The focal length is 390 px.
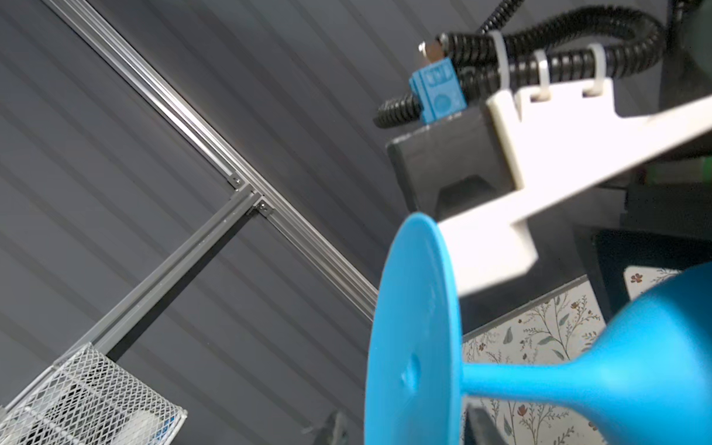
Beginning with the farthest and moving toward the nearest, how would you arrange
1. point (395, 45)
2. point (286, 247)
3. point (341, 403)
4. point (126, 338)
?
point (286, 247), point (341, 403), point (395, 45), point (126, 338)

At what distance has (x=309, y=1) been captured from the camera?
1.839ft

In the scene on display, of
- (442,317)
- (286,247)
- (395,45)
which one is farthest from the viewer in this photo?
(286,247)

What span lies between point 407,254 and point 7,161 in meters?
0.60

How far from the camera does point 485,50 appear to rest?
118mm

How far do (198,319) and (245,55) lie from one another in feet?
1.24

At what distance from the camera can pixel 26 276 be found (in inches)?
18.89

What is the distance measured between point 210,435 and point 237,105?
0.46 metres

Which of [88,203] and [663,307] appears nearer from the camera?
[663,307]

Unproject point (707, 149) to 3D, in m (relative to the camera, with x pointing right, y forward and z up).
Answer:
(0.091, 0.091, 0.018)

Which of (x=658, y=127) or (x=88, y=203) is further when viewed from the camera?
(x=88, y=203)

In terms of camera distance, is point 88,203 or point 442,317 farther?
point 88,203

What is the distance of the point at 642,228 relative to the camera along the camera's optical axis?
114mm

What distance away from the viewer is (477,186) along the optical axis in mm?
102

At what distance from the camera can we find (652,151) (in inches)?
3.60

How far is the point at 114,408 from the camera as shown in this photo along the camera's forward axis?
364 mm

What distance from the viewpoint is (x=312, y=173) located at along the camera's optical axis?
71.3 centimetres

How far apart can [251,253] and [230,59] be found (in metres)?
0.30

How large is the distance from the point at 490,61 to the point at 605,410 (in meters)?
0.10

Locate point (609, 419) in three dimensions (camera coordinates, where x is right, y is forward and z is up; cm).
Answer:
(6.6, 9.7, -4.8)

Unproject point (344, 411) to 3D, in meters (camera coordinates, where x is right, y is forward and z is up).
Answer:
(-0.015, 0.670, -0.291)

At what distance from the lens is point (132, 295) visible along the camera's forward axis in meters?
0.53
